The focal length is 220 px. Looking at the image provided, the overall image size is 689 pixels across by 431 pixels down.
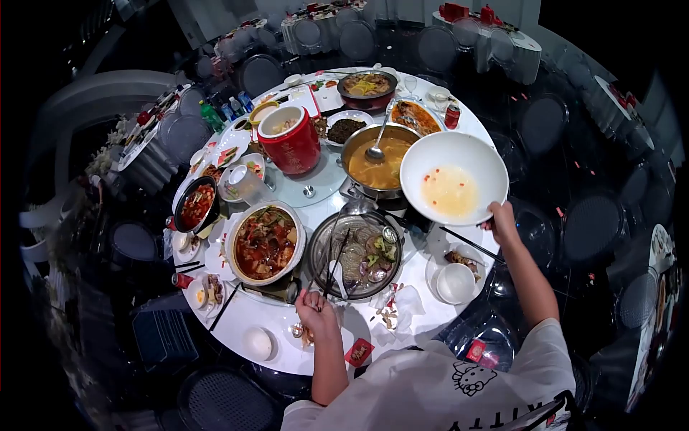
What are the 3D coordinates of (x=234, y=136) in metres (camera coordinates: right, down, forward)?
(-0.633, -0.425, 0.974)

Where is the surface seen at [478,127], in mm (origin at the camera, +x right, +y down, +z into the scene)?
(590, -430, 872)

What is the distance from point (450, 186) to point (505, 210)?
16.7cm

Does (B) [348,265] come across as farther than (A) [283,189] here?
No

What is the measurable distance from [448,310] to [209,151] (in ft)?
4.888

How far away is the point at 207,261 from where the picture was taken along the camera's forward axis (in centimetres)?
73.5

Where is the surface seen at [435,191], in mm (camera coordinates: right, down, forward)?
(191, -61, 499)

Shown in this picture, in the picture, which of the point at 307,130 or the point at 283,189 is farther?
the point at 283,189

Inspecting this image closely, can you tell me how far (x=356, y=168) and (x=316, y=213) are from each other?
0.244 metres

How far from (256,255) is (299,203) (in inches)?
11.96

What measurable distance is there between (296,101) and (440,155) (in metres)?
0.838

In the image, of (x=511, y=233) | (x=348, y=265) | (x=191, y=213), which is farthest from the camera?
(x=191, y=213)

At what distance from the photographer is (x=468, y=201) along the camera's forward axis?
0.464 metres

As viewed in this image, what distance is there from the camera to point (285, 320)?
666 mm

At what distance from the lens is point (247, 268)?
587 mm

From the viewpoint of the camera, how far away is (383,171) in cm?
70.1

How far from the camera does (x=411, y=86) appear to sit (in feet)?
3.255

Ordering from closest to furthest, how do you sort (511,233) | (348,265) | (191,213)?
(511,233), (348,265), (191,213)

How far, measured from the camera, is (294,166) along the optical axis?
2.700ft

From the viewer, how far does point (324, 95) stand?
111.0 centimetres

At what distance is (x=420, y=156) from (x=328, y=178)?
476 millimetres

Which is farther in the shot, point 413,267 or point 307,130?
point 307,130

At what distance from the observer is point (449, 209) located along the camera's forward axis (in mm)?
468
